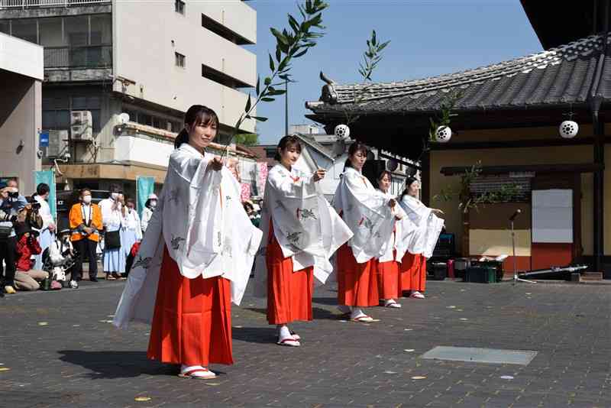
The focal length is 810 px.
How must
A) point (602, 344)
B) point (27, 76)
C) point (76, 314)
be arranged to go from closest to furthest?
1. point (602, 344)
2. point (76, 314)
3. point (27, 76)

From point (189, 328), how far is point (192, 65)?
3584 cm

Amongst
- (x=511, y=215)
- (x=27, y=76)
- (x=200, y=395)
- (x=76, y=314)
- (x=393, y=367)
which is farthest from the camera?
(x=27, y=76)

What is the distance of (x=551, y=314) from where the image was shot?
1049 cm

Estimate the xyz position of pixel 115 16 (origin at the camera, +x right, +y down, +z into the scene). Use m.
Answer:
(-7.75, -7.66, 33.12)

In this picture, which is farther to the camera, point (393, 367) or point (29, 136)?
point (29, 136)

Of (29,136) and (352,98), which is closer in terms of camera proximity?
(352,98)

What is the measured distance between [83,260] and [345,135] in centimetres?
610

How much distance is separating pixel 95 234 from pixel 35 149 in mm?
13685

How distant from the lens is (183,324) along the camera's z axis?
5.90 meters

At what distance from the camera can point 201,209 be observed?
5.96 metres

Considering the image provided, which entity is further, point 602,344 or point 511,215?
point 511,215

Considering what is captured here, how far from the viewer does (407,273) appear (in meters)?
13.1

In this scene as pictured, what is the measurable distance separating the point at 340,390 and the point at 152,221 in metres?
1.95

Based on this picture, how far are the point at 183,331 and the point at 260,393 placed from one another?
827 mm

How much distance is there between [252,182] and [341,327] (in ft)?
113

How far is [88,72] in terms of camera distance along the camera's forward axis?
3291 centimetres

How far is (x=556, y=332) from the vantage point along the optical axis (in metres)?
8.71

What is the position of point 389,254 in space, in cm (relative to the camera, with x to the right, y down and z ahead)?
(112, 67, 1074)

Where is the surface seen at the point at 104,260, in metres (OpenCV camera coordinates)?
(-4.49, 1.25, 18.09)

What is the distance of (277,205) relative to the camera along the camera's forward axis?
816 centimetres

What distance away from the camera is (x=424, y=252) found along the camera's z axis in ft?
44.5

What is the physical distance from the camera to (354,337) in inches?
328
